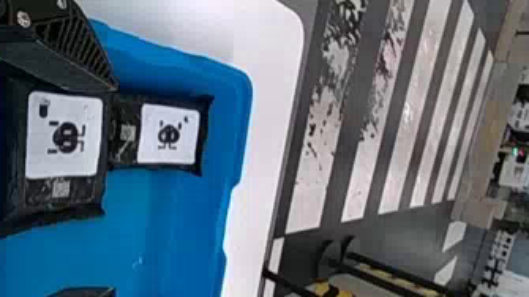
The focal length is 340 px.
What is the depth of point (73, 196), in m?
0.288
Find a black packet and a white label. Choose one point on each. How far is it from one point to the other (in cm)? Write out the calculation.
Black packet: at (41, 201), depth: about 26.8 cm
White label: at (63, 135), depth: about 26.0 cm
Gap across the image: about 5.6 cm
Depth gap = 26.8 - 26.0 = 0.8 cm
Straight-line distance = sqrt(gap across the image^2 + depth gap^2) = sqrt(5.6^2 + 0.8^2) = 5.7 cm
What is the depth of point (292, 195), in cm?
200.7
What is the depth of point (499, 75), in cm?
563.8
